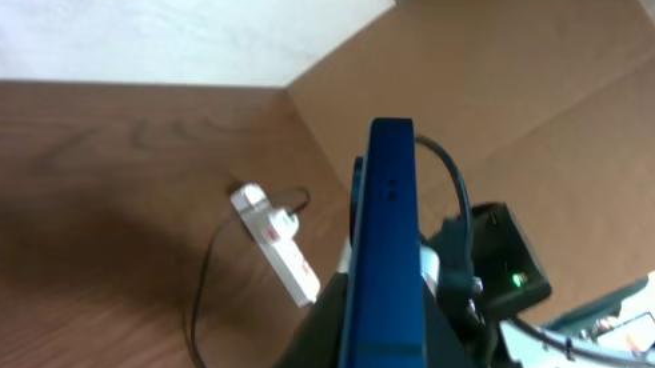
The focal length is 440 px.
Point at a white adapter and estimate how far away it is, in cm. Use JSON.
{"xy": [270, 223], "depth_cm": 66.0}
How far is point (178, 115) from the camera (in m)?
0.695
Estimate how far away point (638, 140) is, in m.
0.892
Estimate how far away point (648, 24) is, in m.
0.861
